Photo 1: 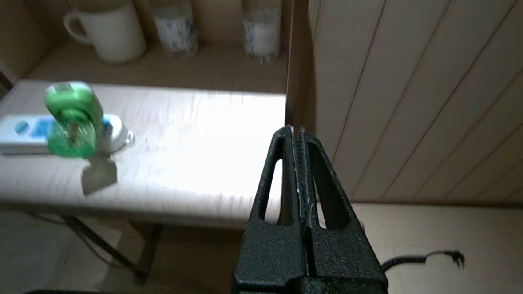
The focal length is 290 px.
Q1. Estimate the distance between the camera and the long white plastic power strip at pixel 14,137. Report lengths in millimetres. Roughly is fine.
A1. 401 mm

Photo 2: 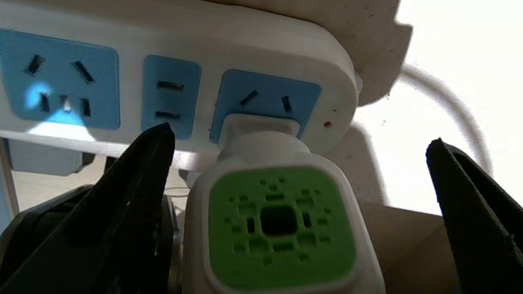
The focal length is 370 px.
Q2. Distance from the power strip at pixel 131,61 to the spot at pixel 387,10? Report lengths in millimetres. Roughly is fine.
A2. 94 mm

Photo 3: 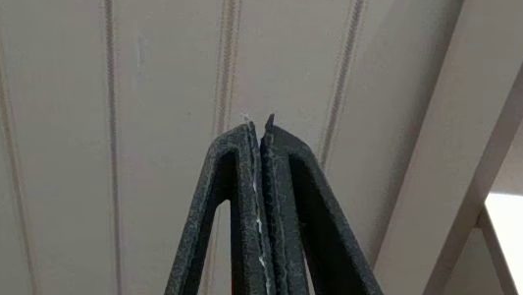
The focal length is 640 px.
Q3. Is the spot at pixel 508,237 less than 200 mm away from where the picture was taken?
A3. no

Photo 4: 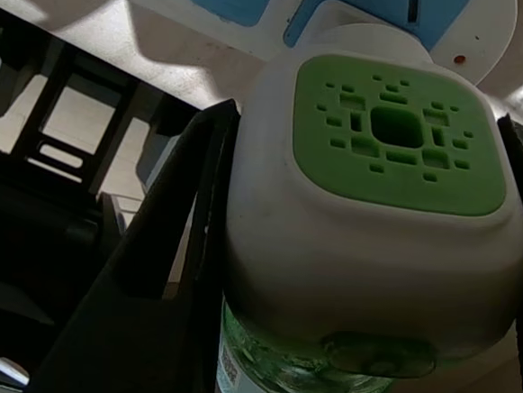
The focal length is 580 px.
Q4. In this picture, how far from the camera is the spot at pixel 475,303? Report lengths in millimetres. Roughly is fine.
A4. 82 mm

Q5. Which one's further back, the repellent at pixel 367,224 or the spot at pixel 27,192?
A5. the spot at pixel 27,192

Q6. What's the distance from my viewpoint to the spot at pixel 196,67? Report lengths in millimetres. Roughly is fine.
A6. 184 mm

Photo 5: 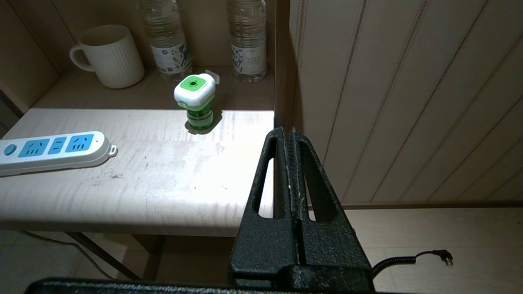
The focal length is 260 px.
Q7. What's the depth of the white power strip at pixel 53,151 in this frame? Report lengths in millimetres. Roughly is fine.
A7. 395 mm

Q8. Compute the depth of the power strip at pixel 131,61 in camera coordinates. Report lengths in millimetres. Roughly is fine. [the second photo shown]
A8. 109 mm

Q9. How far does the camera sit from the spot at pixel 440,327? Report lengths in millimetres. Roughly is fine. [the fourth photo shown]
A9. 84 mm

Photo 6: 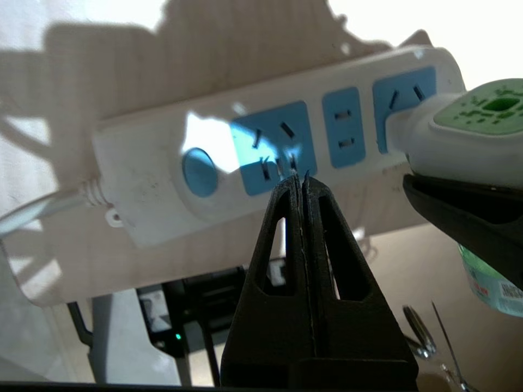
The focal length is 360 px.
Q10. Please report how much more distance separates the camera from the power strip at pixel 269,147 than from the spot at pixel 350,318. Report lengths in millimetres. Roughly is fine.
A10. 86 mm

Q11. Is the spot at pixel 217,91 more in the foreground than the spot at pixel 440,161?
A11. no

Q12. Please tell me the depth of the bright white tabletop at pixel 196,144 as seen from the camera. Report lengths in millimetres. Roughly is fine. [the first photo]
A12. 427 mm

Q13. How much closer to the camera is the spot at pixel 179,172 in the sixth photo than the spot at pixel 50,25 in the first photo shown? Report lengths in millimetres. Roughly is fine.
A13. 431 mm

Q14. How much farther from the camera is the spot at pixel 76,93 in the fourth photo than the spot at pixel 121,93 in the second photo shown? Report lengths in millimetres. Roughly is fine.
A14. 726 mm

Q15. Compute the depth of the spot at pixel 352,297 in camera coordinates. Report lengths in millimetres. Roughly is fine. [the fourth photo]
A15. 82 mm

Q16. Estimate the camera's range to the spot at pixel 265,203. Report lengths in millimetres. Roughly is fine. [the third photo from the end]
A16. 84 mm

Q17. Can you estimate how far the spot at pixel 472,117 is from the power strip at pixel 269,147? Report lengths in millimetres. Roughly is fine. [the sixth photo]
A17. 81 mm

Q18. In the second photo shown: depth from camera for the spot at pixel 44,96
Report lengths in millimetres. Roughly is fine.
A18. 117 mm

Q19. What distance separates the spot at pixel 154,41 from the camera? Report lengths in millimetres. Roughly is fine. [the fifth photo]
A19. 486 mm

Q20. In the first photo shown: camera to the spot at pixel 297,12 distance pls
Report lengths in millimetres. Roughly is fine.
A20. 365 mm

